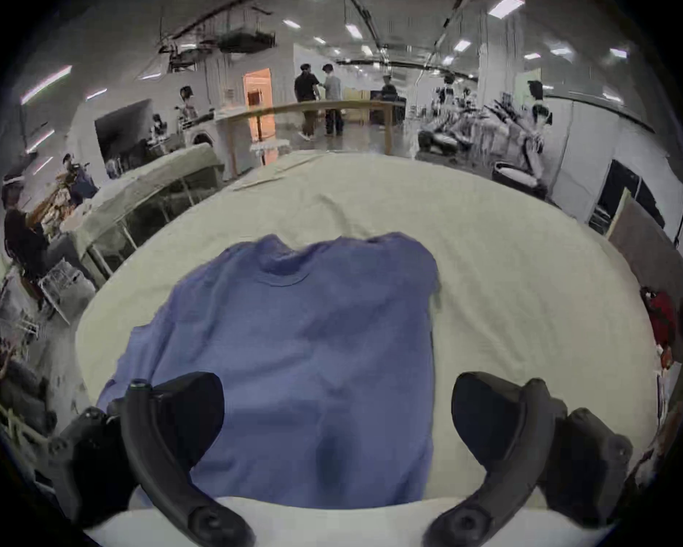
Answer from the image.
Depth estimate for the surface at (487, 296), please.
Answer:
Around 0.26 meters
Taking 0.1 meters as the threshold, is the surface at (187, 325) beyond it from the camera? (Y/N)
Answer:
Y
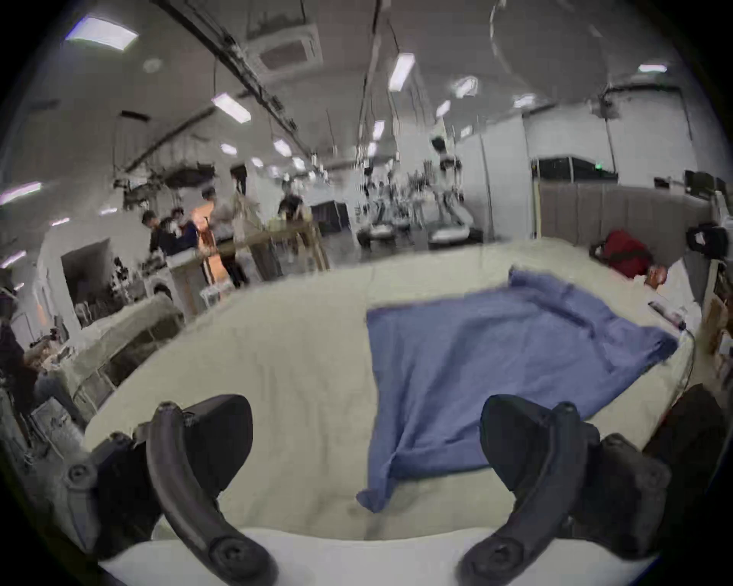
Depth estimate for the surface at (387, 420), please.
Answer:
Around 0.28 meters
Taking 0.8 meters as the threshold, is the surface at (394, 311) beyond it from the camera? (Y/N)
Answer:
N
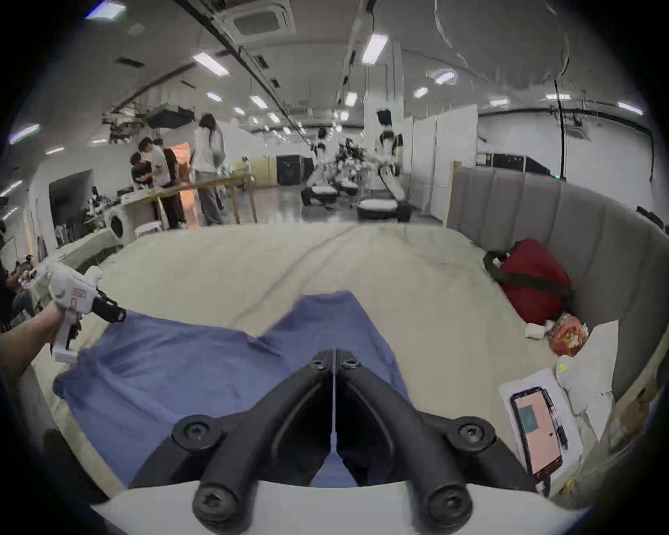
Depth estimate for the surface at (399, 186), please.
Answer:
Around 2.29 meters
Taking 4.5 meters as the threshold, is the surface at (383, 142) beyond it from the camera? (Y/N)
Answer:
N
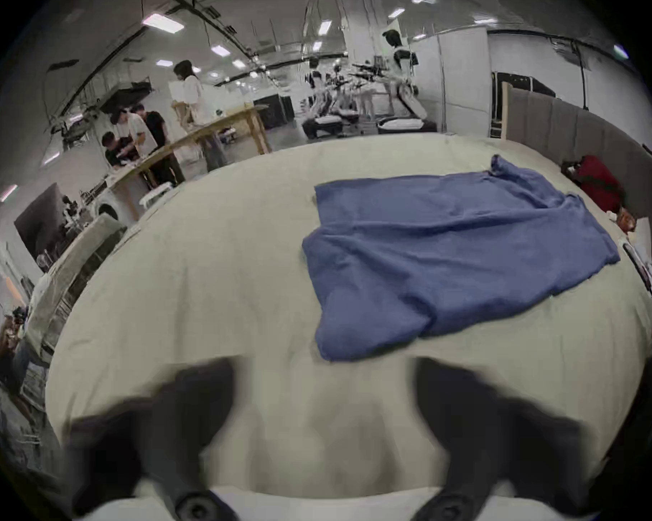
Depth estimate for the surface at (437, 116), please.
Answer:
Around 2.50 meters
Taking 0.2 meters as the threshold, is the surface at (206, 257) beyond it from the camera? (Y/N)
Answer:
Y
